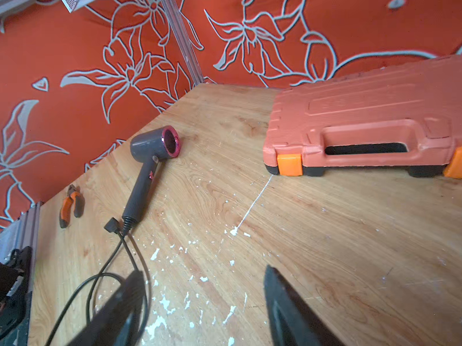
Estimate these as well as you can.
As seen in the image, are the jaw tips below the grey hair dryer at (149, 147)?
yes
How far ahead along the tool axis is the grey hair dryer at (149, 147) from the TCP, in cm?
38.4 centimeters
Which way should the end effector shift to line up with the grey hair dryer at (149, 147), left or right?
left
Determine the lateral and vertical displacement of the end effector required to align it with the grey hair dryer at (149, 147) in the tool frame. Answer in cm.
14.0 centimeters left, 8.0 centimeters down
